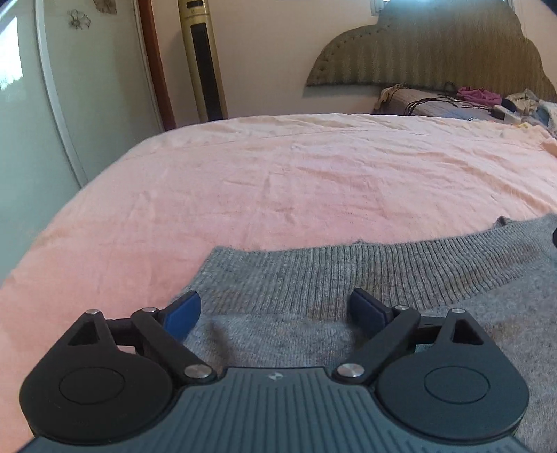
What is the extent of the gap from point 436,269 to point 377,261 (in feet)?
0.14

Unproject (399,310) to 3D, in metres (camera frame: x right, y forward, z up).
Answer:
(0.052, 0.096, -0.032)

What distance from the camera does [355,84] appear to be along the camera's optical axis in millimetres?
1066

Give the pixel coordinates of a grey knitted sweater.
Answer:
[348, 275]

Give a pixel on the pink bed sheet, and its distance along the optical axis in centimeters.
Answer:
(279, 181), 27.8 centimeters

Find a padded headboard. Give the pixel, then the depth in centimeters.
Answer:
[435,52], 88.4 centimeters

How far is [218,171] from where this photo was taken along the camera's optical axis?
1.042 feet

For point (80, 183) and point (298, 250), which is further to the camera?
point (80, 183)

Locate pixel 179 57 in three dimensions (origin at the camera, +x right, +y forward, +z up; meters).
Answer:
(-0.461, 1.001, 0.852)

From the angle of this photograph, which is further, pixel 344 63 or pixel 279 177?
pixel 344 63

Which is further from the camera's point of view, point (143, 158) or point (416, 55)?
point (416, 55)

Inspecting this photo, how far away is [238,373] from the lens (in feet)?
0.19

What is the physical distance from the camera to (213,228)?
22.2 centimetres

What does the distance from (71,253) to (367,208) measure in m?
0.30

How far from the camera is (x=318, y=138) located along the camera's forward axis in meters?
0.38

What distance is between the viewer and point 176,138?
18.80 inches

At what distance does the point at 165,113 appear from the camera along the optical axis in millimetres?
1158

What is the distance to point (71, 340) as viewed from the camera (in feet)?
0.22

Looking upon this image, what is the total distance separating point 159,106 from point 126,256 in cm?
122.4

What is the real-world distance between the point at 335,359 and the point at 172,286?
0.394 feet
